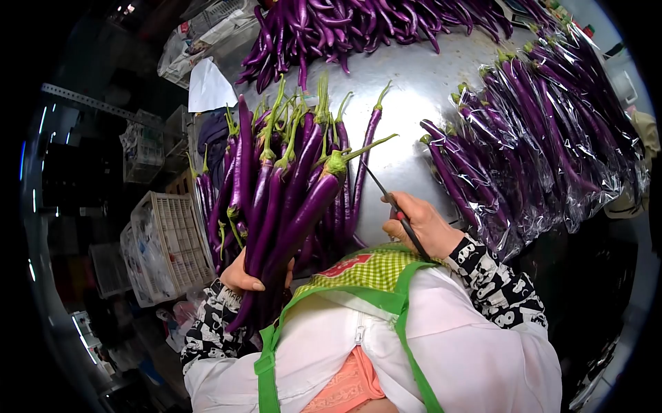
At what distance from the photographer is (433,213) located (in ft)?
1.002

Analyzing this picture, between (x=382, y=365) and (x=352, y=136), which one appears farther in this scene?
(x=352, y=136)

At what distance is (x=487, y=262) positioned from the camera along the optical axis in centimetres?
27.2

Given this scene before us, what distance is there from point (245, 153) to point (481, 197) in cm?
49.6

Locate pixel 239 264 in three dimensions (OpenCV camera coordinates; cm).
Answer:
(-16.9, 9.4, 30.7)

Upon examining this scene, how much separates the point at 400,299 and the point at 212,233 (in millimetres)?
464

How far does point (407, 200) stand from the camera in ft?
1.022

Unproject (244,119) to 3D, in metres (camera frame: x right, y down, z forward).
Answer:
(-0.186, -0.163, 0.345)

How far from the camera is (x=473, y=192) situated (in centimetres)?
41.5

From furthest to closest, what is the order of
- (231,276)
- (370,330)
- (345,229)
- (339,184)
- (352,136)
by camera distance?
(352,136), (345,229), (231,276), (339,184), (370,330)

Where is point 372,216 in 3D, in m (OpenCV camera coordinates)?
(0.077, 0.028, 0.546)

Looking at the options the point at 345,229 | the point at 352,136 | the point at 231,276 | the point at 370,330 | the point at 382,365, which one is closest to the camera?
the point at 382,365

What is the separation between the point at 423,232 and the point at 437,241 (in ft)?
0.088

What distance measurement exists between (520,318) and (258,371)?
1.173 feet

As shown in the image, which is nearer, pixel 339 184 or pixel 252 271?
pixel 339 184

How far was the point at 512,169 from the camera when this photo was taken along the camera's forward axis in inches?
13.87

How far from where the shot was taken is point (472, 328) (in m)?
0.144

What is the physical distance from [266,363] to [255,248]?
6.78 inches

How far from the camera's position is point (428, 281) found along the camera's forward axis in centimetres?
23.6

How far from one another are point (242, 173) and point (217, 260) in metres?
0.400

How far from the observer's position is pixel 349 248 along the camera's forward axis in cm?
50.1

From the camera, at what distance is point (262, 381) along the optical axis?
15.3 centimetres

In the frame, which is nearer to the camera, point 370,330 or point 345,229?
point 370,330
